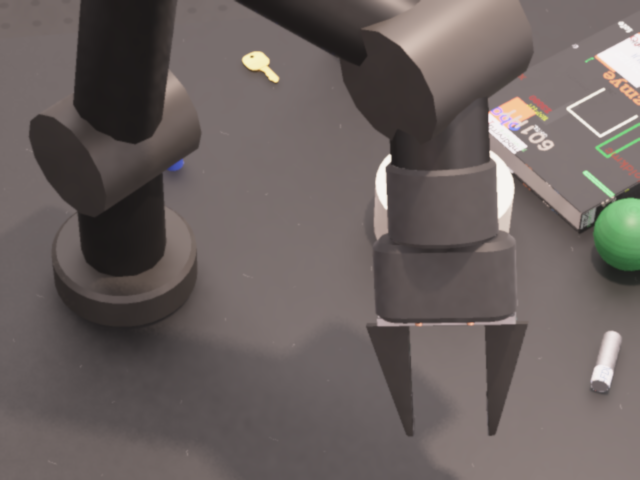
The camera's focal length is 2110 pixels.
Going straight from the spot at (x=67, y=282) to the ball at (x=619, y=234) covers 0.43 m.
The camera sees the key at (x=259, y=65) at a depth of 1.82 m.
Measured from the camera, the ball at (x=619, y=234) sits behind the spot at (x=448, y=243) by 0.28 m.
Relative to the spot at (x=347, y=37), the spot at (x=480, y=334) is further back by 0.29 m.
Of the spot at (x=387, y=89) and the battery at (x=606, y=361), the one sitting further away is the battery at (x=606, y=361).
Between the spot at (x=367, y=103) and the spot at (x=585, y=156), the lens is nearest to the spot at (x=367, y=103).
